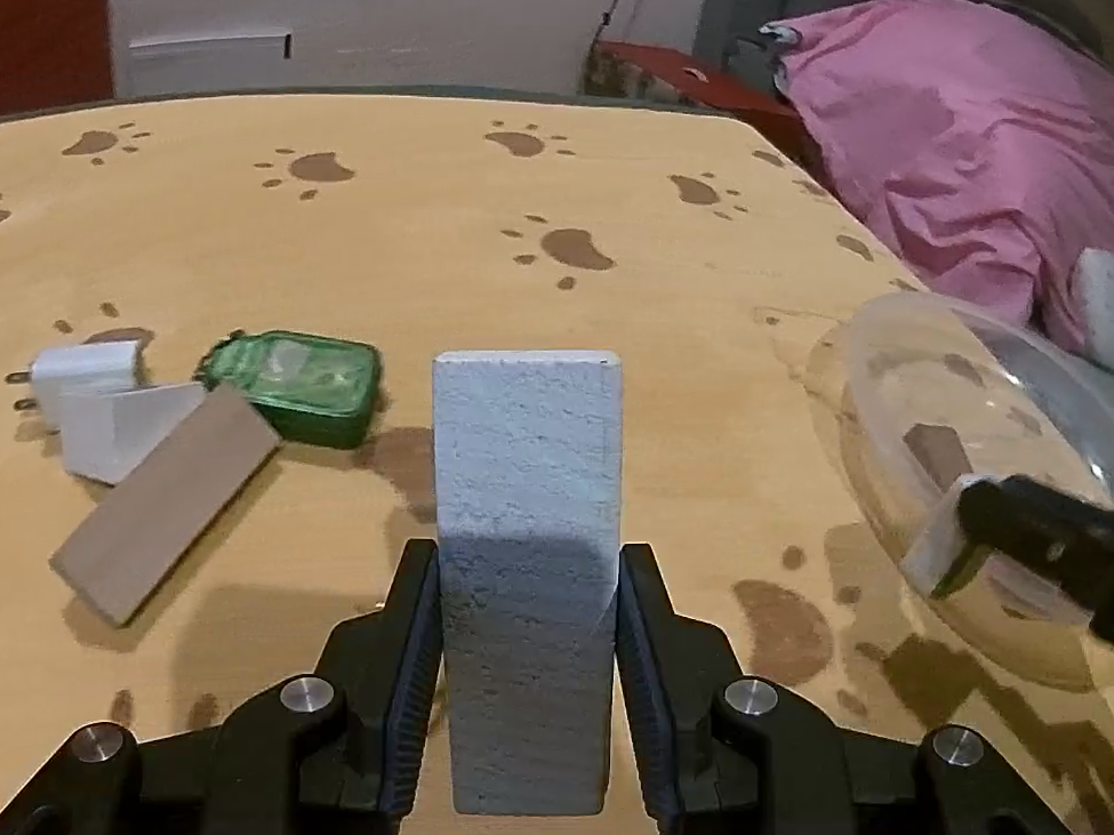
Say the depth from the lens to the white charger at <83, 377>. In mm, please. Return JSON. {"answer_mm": 220}
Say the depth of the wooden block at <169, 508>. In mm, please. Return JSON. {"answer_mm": 197}
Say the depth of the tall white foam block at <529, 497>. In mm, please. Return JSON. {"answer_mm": 108}
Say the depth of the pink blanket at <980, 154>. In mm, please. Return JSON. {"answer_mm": 1059}
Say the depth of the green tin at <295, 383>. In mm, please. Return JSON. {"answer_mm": 250}
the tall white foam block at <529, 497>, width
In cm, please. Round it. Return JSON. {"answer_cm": 3}
